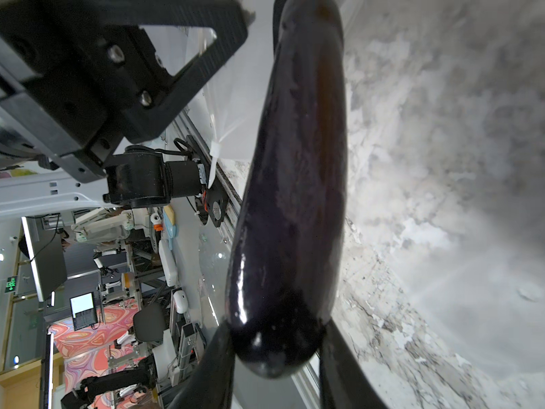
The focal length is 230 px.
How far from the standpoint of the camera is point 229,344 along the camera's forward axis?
0.078 m

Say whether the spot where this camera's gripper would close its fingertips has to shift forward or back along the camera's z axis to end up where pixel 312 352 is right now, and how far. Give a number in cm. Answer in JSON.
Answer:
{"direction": "back", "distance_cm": 2.0}

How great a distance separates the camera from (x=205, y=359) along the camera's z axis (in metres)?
0.073

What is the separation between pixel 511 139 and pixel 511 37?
0.144 feet

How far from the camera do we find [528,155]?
10.8 cm

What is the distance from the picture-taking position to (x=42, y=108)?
88mm

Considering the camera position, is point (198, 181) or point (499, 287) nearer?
point (499, 287)

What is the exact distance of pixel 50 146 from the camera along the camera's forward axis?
9.8 cm

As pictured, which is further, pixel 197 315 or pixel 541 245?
pixel 197 315

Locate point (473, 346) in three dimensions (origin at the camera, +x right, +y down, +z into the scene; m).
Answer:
(0.117, 0.078, 0.135)

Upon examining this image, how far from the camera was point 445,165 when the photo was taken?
0.442 ft

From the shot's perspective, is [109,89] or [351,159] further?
[351,159]

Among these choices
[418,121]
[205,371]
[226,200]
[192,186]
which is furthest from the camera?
[192,186]

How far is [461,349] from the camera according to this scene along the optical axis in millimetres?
140

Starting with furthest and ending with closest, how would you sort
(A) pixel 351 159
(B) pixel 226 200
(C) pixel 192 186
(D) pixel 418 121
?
(C) pixel 192 186, (B) pixel 226 200, (A) pixel 351 159, (D) pixel 418 121

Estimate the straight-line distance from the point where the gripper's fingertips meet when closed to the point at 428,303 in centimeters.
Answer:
11.7

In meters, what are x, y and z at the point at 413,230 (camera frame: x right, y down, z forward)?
(0.094, 0.016, 0.153)

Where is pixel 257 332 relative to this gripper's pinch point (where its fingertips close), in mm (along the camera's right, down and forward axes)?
(-4, -15, -27)

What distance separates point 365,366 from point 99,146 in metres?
0.244

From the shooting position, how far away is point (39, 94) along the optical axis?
8.7cm

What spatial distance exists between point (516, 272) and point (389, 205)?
0.069m

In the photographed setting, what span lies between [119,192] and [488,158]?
0.397 meters

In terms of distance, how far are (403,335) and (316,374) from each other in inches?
4.88

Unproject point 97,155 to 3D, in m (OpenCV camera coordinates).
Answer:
(-0.088, -0.023, 0.114)

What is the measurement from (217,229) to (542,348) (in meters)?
0.386

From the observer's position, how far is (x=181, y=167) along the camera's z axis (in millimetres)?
403

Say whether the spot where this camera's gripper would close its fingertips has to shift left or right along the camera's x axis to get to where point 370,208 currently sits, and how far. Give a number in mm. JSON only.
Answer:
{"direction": "right", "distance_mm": 75}
